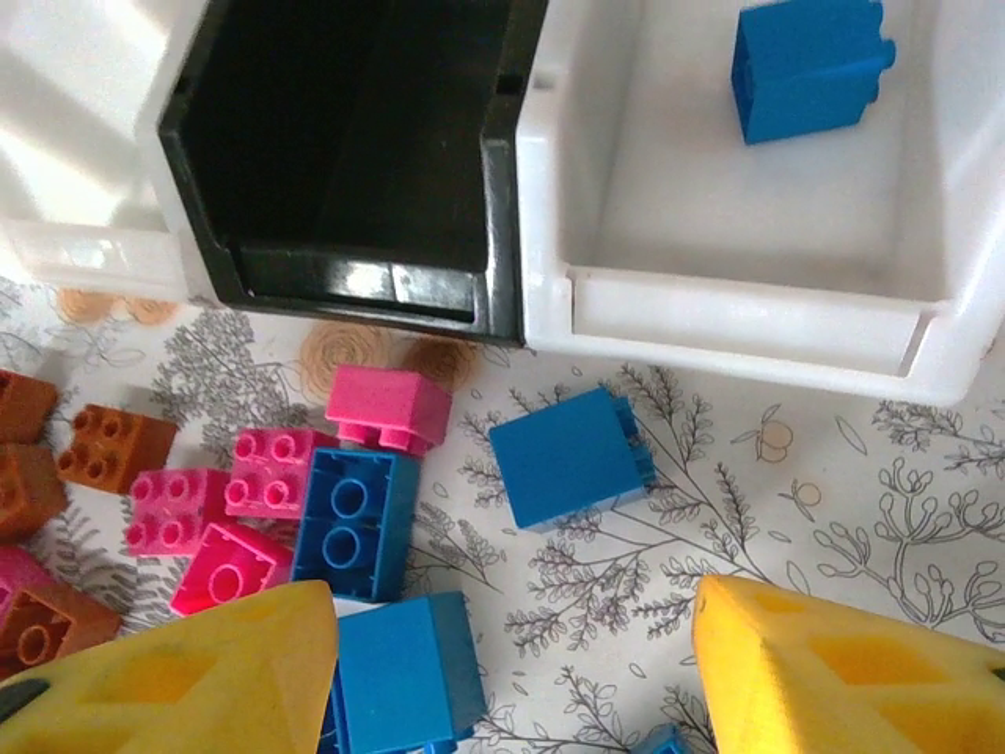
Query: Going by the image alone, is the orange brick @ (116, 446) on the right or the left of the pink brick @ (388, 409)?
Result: left
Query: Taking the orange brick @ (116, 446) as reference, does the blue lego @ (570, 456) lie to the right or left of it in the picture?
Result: right
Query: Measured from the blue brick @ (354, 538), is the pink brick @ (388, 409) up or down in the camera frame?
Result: up
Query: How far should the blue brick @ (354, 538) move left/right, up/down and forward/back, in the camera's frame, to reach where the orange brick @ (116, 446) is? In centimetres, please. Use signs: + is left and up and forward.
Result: 10, 3, 3
